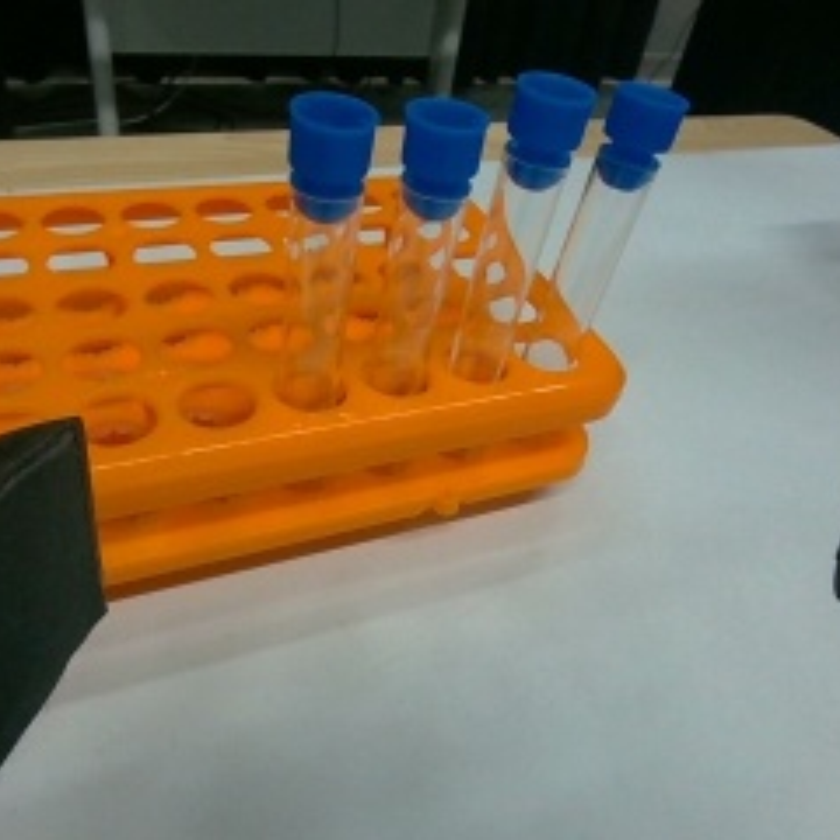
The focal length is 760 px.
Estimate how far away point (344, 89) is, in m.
2.112
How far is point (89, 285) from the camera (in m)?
0.203
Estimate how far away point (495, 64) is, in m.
2.272
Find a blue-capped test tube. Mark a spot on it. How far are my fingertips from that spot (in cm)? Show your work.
Where the fingertips would meet: pixel (465, 465), depth ≈ 11.2 cm
Blue-capped test tube: pixel (442, 124), depth ≈ 14.9 cm
Forward = object depth - fingertip depth = 14.9 - 11.2 = 3.7 cm
Right of the fingertips ≈ -0.1 cm
Down from the fingertips ≈ -6.5 cm
Straight-line distance = √(forward² + right² + down²) = √(3.7² + (-0.1)² + (-6.5)²) = 7.5 cm
